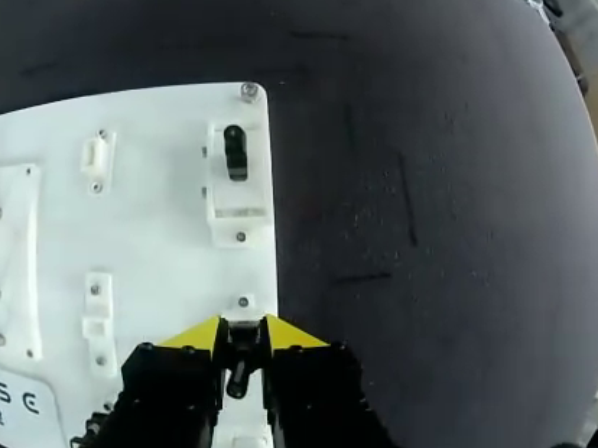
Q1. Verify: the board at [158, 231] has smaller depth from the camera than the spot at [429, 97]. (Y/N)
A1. Y

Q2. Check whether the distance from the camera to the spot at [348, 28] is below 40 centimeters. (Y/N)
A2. Y

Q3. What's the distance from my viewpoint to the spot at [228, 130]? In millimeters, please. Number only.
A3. 102

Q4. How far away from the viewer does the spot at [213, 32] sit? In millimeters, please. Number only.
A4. 171

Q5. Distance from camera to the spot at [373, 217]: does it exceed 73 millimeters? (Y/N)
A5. Y

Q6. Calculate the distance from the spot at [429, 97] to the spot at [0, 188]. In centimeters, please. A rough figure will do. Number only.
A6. 30

